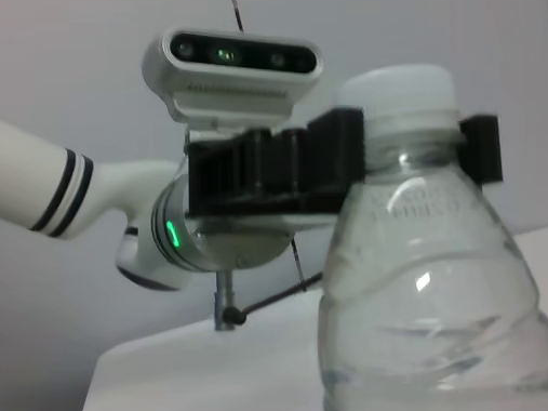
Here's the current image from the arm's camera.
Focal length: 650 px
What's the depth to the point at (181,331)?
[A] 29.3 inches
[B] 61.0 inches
[A] 29.3 inches
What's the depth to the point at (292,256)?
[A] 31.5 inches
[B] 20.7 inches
[A] 31.5 inches
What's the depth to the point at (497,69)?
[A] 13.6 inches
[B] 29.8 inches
[B] 29.8 inches
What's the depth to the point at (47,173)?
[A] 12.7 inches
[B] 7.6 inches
[A] 12.7 inches
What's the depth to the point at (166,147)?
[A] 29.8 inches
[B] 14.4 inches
[A] 29.8 inches
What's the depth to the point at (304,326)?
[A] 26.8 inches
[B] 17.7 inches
[A] 26.8 inches
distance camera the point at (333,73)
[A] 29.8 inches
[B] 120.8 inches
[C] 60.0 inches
[A] 29.8 inches
